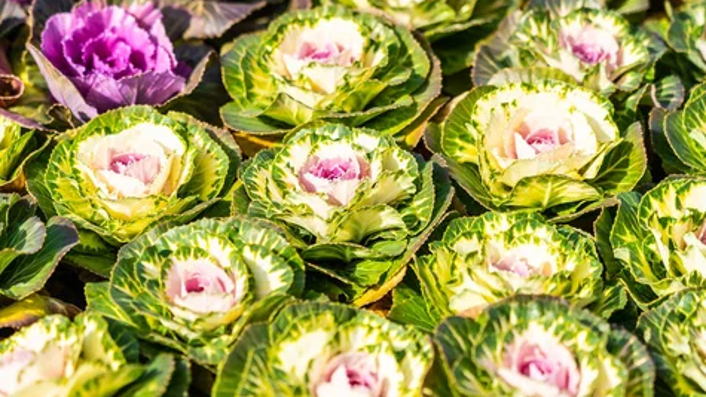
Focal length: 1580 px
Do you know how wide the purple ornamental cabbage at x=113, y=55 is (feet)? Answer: Close to 0.4 feet.
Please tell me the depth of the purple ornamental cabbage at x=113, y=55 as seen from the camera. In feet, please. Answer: The camera is 4.6 feet from the purple ornamental cabbage at x=113, y=55.
